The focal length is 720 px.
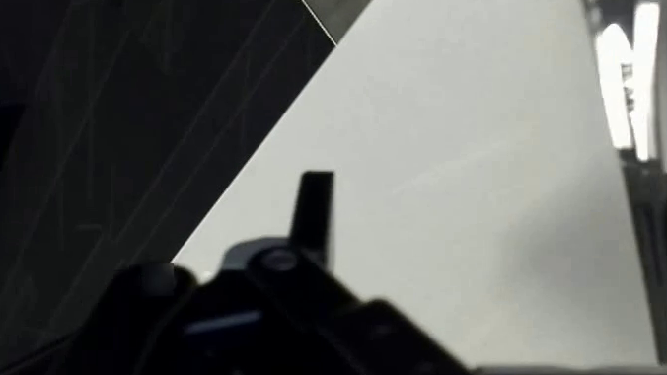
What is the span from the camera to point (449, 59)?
0.20 m

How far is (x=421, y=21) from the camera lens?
0.20m

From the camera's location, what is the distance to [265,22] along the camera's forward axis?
1.54m

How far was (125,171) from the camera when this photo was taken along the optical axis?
6.952 ft

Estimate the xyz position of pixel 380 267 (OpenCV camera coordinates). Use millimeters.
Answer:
(15, 26, 236)

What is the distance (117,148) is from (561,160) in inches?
80.53

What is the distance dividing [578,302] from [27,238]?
2.80 meters

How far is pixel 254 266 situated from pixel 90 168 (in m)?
2.27

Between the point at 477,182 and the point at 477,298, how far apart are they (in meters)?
0.04

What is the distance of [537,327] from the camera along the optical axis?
20.2 centimetres

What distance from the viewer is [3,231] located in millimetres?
2862

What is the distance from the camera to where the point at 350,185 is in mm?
235

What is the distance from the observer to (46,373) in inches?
12.47

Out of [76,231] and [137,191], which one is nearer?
[137,191]

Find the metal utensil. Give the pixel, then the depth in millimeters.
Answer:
(623, 12), 156 millimeters

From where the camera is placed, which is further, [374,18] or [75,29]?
[75,29]

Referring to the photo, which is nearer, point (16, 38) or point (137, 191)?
point (137, 191)

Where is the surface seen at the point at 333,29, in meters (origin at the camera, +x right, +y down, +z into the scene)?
(-0.001, -0.316, 1.422)
